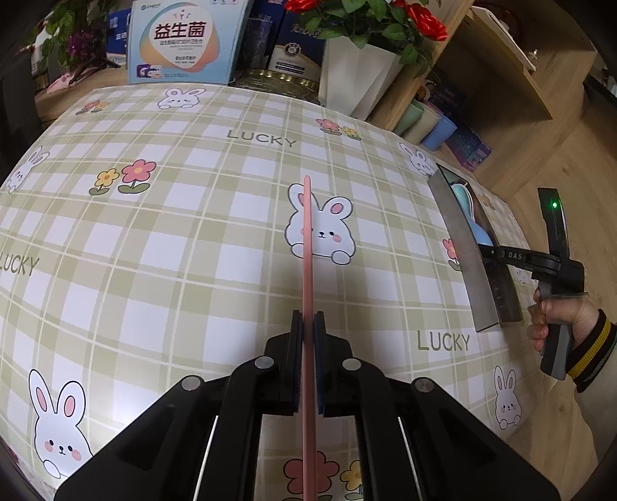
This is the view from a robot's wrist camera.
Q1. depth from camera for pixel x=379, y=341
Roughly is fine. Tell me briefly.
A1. The distance from the camera to pixel x=379, y=341 is 19 cm.

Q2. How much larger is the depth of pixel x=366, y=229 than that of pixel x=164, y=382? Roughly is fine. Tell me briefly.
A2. Compared with pixel x=164, y=382, pixel x=366, y=229 is farther from the lens by 13 cm.

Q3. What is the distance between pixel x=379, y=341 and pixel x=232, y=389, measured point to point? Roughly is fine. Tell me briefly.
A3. Pixel x=232, y=389 lies at a distance from pixel x=379, y=341 of about 15 cm.

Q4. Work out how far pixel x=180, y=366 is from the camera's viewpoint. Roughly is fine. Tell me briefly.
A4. In this image, the depth of pixel x=180, y=366 is roughly 13 cm.

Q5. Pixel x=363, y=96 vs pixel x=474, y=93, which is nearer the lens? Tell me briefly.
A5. Of pixel x=363, y=96 and pixel x=474, y=93, the one in front from the camera's view is pixel x=363, y=96.

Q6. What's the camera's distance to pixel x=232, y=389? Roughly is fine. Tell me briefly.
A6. Pixel x=232, y=389 has a depth from the camera of 7 cm.

